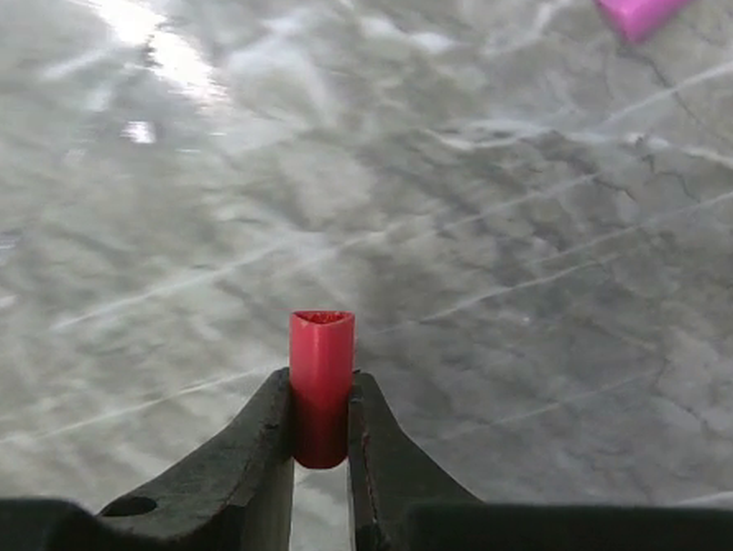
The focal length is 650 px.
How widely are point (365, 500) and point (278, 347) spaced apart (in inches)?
3.49

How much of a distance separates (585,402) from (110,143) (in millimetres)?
128

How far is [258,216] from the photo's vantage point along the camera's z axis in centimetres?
14.8

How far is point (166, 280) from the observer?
6.19 inches

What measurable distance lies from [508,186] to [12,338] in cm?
13.3

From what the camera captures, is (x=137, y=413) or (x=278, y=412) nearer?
(x=278, y=412)

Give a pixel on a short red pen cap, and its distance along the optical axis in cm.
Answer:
(321, 377), 12.3 cm

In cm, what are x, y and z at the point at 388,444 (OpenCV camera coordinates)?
(0.3, 2.6, 9.8)

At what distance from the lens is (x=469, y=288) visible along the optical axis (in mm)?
151

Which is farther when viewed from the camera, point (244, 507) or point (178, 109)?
point (178, 109)

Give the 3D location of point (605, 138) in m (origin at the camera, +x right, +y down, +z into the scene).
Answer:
(0.049, -0.028, 0.135)

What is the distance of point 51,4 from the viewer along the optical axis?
13.4cm

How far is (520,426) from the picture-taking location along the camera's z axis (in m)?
0.164

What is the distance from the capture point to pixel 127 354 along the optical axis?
0.167 metres

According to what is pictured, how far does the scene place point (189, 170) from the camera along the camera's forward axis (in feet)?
0.478

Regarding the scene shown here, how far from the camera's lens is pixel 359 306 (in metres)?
0.155

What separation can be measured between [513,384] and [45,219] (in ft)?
0.396

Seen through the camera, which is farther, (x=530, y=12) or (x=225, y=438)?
(x=530, y=12)
